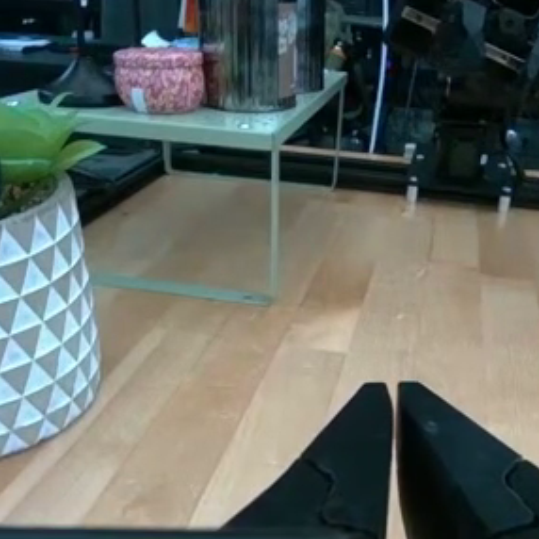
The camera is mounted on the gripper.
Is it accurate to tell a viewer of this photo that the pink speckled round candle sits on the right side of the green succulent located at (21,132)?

yes

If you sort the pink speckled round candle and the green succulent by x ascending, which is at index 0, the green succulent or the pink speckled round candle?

the green succulent

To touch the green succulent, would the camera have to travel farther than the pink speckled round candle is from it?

no

